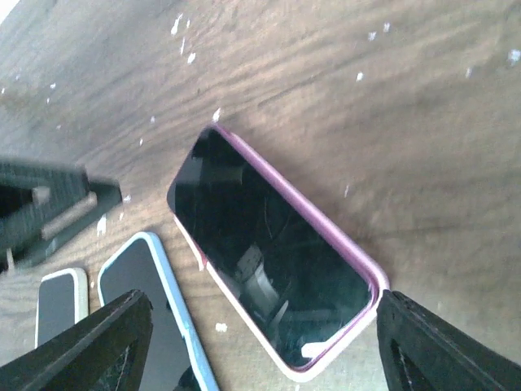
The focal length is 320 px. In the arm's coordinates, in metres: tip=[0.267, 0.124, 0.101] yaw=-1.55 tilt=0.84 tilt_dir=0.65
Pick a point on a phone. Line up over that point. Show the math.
Phone: pixel (304, 288)
Where the gripper would land: (345, 293)
Offset right in the picture ≈ -0.022 m
Offset up in the picture ≈ 0.001 m
Picture right, in the arm's axes = (cos(yaw), sin(yaw)) = (cos(-1.55), sin(-1.55)) = (0.021, -1.000)
Picture up, in the arm's axes = (-sin(yaw), cos(yaw)) = (1.000, 0.021)
Move = offset right × picture right + offset up × picture up = -0.022 × (0.021, -1.000) + 0.001 × (1.000, 0.021) = (0.001, 0.022) m
New position = tip + move = (0.267, 0.124) + (0.001, 0.022) = (0.268, 0.146) m
Length of the move = √(0.001² + 0.022²) = 0.022 m
Lined up before the move (within 0.02 m)? 0.022 ≥ 0.02, so no
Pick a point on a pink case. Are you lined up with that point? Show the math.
Pink case: pixel (352, 252)
Where the gripper would land: (345, 293)
Offset right in the picture ≈ 0.001 m
Offset up in the picture ≈ 0.020 m
Picture right, in the arm's axes = (cos(yaw), sin(yaw)) = (cos(-1.55), sin(-1.55)) = (0.021, -1.000)
Picture up, in the arm's axes = (-sin(yaw), cos(yaw)) = (1.000, 0.021)
Move = offset right × picture right + offset up × picture up = 0.001 × (0.021, -1.000) + 0.020 × (1.000, 0.021) = (0.020, -0.001) m
New position = tip + move = (0.267, 0.124) + (0.020, -0.001) = (0.287, 0.123) m
Length of the move = √(0.020² + (-0.001)²) = 0.02002 m
Lined up (within 0.02 m)? 0.02002 ≥ 0.02, so no
